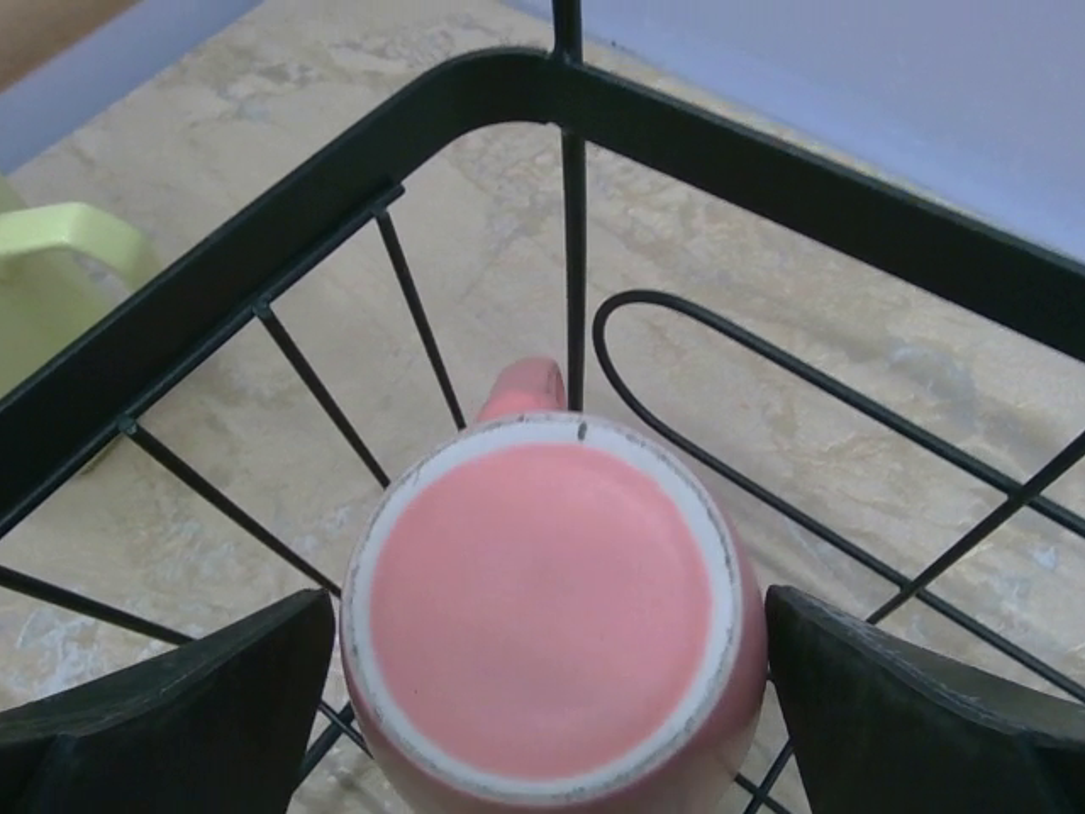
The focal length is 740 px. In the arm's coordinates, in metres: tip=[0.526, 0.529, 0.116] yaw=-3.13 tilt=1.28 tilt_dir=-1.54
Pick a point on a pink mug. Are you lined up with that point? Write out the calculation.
Pink mug: pixel (555, 643)
Going straight down, the gripper lands at: (543, 597)
Offset right in the image ~ 0.005 m
Offset up in the image ~ -0.020 m
Image right, in the arm's axes = (cos(yaw), sin(yaw)) = (cos(-3.13), sin(-3.13)) = (-1.000, -0.012)
Image up, in the arm's axes = (-sin(yaw), cos(yaw)) = (0.012, -1.000)
Move = offset right * image right + offset up * image up = 0.005 * (-1.000, -0.012) + (-0.020) * (0.012, -1.000) = (-0.005, 0.020) m
New position = tip + move = (0.526, 0.529) + (-0.005, 0.020) = (0.521, 0.549) m
Distance to move = sqrt((-0.005)**2 + 0.020**2) = 0.021 m
Lined up (within 0.02 m)? 0.021 >= 0.02, so no
